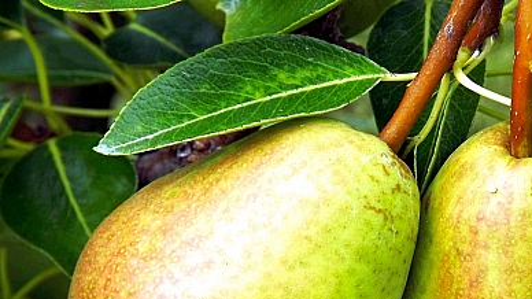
### I need the length of the leaf at (242, 89).
6.2 centimeters.

